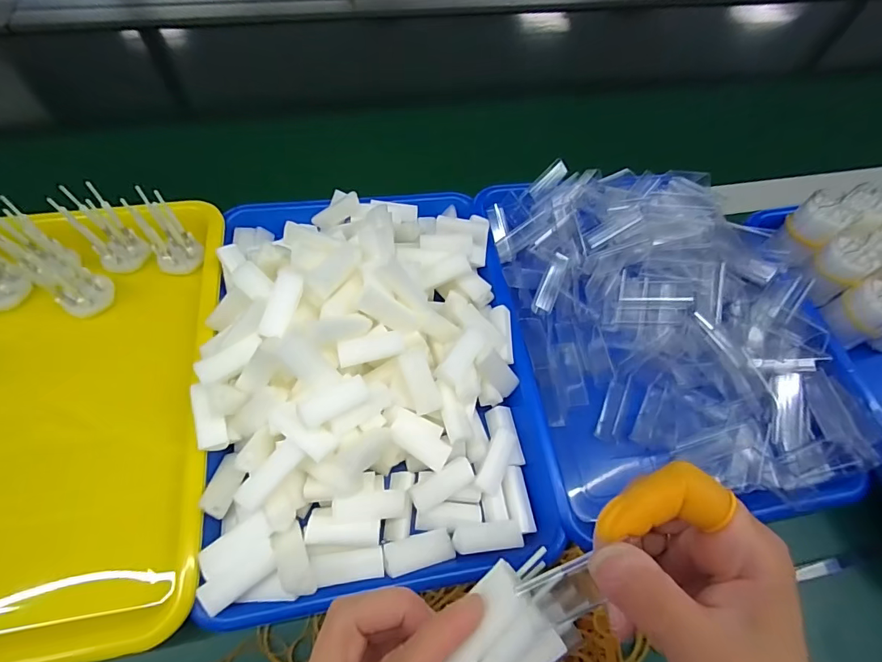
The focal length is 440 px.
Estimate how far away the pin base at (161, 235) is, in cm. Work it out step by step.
Endpoints: (134, 187), (199, 266)
Real size ≈ 8.5 cm
Size in pixels = sqrt((199 - 134)^2 + (266 - 187)^2) = 102 px
Distance from the camera = focal length * real size / size in pixels = 440 * 8.5 / 102 = 36.7 cm
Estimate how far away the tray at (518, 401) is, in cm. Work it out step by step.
Endpoints: (320, 201), (320, 615)
Real size ≈ 30.7 cm
Size in pixels = 615 - 201 = 414 px
Distance from the camera = focal length * real size / size in pixels = 440 * 30.7 / 414 = 32.6 cm
